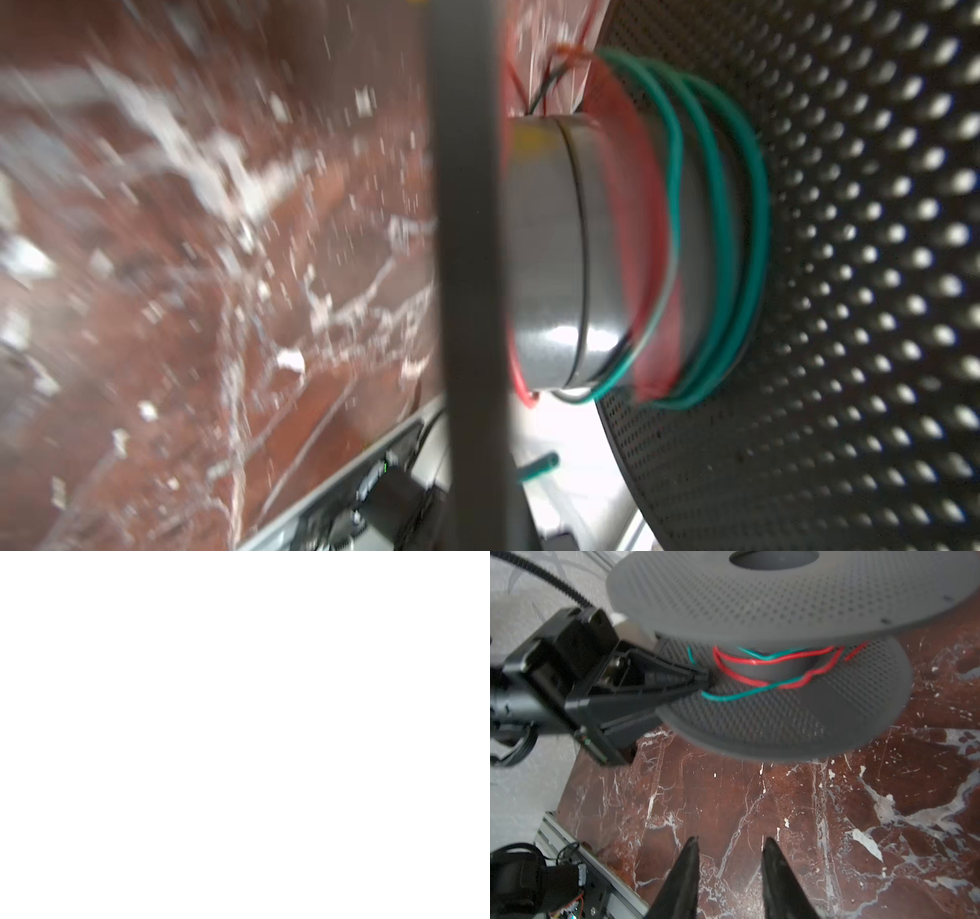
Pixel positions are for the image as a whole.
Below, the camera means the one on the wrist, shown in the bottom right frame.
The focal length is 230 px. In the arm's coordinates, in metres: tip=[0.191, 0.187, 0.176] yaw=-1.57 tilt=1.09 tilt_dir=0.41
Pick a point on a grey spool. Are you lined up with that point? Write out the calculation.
Grey spool: pixel (851, 590)
Going straight down, the gripper lands at: (837, 844)
Gap right in the picture ~ 0.070 m
Gap up in the picture ~ 0.088 m
Picture right, in the arm's axes = (cos(yaw), sin(yaw)) = (cos(-1.57), sin(-1.57)) = (0.001, -1.000)
Picture up, in the arm's axes = (-sin(yaw), cos(yaw)) = (1.000, 0.001)
Move = gap right * picture right + gap up * picture up = 0.070 * (0.001, -1.000) + 0.088 * (1.000, 0.001) = (0.088, -0.070) m
New position = tip + move = (0.191, 0.187) + (0.088, -0.070) = (0.279, 0.117) m
Distance to move = sqrt(0.088**2 + (-0.070)**2) = 0.112 m
Lined up (within 0.02 m)? 0.112 >= 0.02, so no
